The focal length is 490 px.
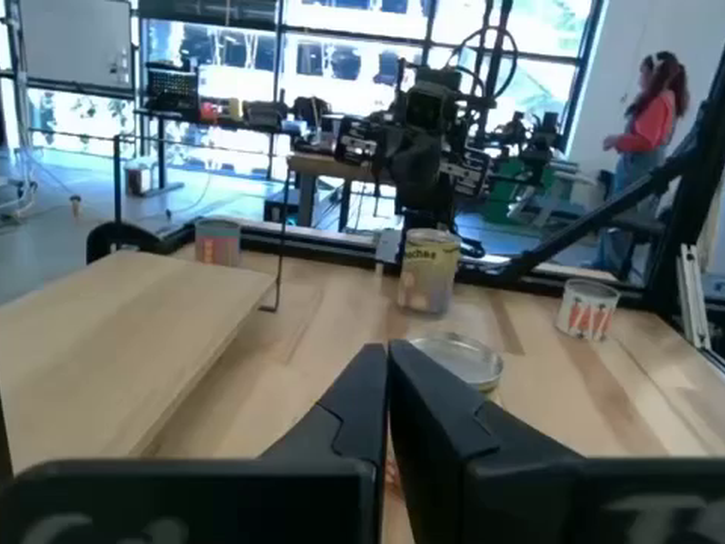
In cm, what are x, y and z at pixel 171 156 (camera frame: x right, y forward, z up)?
(-152.3, 381.7, 91.9)

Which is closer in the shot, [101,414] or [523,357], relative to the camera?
[101,414]

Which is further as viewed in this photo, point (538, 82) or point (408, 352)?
point (538, 82)

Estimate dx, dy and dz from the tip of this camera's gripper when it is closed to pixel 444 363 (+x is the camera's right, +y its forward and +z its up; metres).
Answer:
(0.045, 0.192, -0.036)

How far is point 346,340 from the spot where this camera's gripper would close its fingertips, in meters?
0.411

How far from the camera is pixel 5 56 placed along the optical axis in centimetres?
346.0

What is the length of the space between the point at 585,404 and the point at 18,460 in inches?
17.62

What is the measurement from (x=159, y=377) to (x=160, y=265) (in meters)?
0.225

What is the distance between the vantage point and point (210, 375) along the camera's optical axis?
1.374 ft

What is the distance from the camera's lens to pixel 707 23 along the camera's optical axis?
134.93 inches

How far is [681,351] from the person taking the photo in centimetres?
61.7

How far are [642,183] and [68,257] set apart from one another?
282.2 cm

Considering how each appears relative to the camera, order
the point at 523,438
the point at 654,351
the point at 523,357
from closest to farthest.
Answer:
1. the point at 523,438
2. the point at 523,357
3. the point at 654,351

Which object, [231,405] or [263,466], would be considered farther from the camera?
[231,405]

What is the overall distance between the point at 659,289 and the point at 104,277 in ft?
2.379

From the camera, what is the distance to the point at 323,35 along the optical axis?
3.656 metres

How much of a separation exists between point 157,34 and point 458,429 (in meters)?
4.282

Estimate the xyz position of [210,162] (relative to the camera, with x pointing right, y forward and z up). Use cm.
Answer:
(-119.7, 379.0, 86.0)

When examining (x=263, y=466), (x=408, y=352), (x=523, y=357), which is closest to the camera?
(x=263, y=466)

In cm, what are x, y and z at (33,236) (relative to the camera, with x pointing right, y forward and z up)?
(-203.4, 290.8, 22.0)

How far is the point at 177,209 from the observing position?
3.448 metres

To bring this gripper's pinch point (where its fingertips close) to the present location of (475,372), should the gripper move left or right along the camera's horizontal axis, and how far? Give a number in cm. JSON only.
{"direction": "right", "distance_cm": 6.2}

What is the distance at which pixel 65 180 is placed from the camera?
3.816 metres

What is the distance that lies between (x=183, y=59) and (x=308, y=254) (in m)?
3.497

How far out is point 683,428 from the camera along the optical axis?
44.8 cm

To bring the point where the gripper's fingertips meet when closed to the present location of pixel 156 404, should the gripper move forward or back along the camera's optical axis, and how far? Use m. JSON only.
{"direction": "forward", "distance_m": 0.195}

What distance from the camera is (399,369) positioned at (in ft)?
0.294
